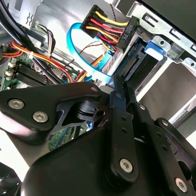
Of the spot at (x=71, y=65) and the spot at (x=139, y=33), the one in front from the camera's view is the spot at (x=139, y=33).
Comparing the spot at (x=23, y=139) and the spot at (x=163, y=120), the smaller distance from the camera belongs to the spot at (x=23, y=139).
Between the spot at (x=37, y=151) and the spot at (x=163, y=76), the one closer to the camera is the spot at (x=37, y=151).
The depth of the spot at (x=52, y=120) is 7.5 cm.
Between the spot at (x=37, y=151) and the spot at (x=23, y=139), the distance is 0.8 cm.
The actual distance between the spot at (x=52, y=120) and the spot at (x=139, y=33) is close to 10.9 cm.
